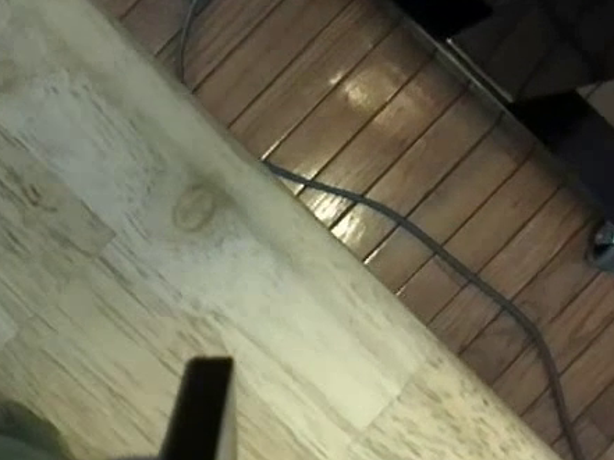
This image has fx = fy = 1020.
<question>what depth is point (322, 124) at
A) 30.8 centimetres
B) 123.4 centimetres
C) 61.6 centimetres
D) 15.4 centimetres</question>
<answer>B</answer>
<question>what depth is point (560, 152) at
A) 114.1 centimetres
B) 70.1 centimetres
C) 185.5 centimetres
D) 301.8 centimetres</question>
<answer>A</answer>
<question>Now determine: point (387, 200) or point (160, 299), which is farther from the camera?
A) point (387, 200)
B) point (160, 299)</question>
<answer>A</answer>
